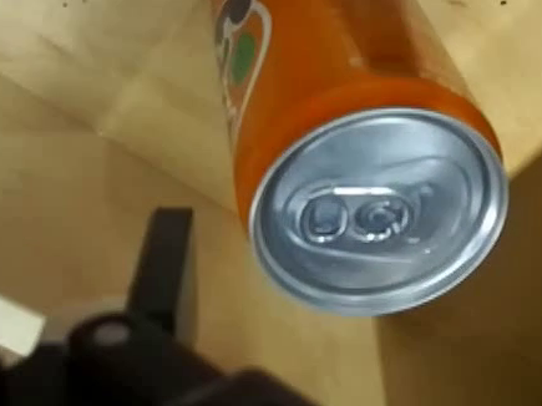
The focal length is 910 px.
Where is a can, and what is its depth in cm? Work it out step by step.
Location: (369, 169)
Edges: (232, 157), (458, 71)
Span in pixels = sqrt((458 - 232)**2 + (157 - 71)**2) = 242 px
Physical span ~ 5.0 cm
Depth = focal length * physical span / span in pixels = 910 * 5.0 / 242 = 18.8 cm
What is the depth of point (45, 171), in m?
0.25
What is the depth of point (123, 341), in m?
0.11
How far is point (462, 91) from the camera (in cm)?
18.7
